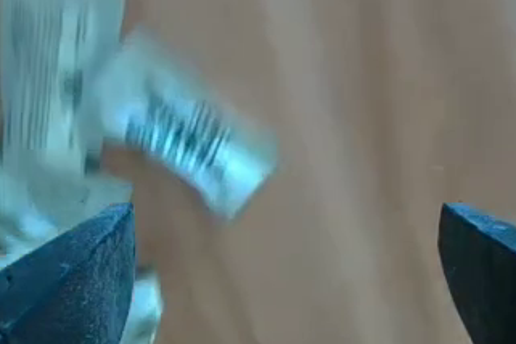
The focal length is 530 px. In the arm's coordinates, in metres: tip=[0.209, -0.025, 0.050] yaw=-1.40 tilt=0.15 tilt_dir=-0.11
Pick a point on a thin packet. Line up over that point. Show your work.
Thin packet: pixel (150, 106)
Where the gripper would land: (270, 148)
Offset right in the picture ≈ -0.038 m
Offset up in the picture ≈ 0.015 m
Picture right, in the arm's axes = (cos(yaw), sin(yaw)) = (cos(-1.40), sin(-1.40)) = (0.170, -0.985)
Picture up, in the arm's axes = (-sin(yaw), cos(yaw)) = (0.985, 0.170)
Move = offset right · picture right + offset up · picture up = -0.038 · (0.170, -0.985) + 0.015 · (0.985, 0.170) = (0.008, 0.040) m
Goal = tip + move = (0.209, -0.025) + (0.008, 0.040) = (0.217, 0.015) m
Distance to move = √(0.008² + 0.040²) = 0.041 m
Lined up before moving (within 0.02 m)? 0.041 ≥ 0.02, so no
